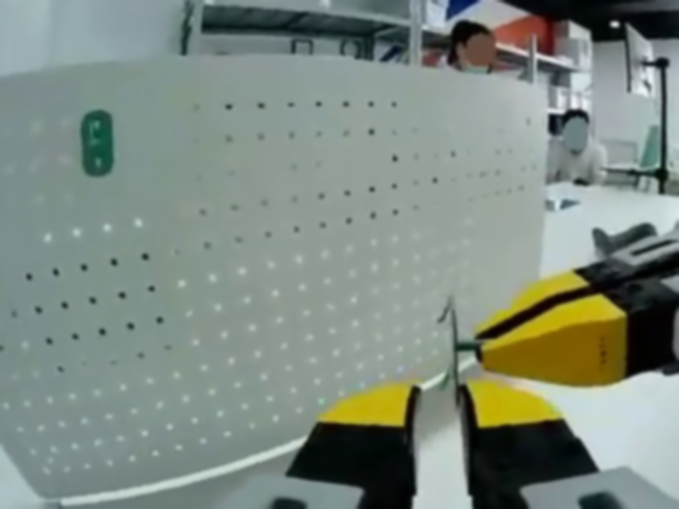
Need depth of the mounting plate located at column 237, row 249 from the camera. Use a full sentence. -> The depth at the mounting plate located at column 237, row 249 is 30.7cm.
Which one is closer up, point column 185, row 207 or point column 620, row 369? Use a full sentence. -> The nearer to the camera, of point column 185, row 207 and point column 620, row 369, is point column 620, row 369.
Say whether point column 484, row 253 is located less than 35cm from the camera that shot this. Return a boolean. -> false
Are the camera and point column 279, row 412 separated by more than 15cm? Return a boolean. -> true
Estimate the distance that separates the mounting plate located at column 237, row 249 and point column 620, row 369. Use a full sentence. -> Going straight from the mounting plate located at column 237, row 249 to point column 620, row 369 covers 27.3cm.
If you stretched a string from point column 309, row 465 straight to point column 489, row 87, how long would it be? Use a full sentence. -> As the crow flies, point column 309, row 465 to point column 489, row 87 is 43.7cm.
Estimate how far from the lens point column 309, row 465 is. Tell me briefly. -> Point column 309, row 465 lies at roughly 7.2cm from the camera.
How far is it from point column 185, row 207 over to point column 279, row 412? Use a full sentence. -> As the crow flies, point column 185, row 207 to point column 279, row 412 is 21.2cm.
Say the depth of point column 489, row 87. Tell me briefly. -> Measured from the camera, point column 489, row 87 is 39.5cm away.
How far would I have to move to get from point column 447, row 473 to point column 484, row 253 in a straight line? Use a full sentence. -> The real-world distance between point column 447, row 473 and point column 484, row 253 is approximately 26.6cm.
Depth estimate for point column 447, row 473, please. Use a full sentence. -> Along the camera's viewing axis, point column 447, row 473 is 32.7cm out.
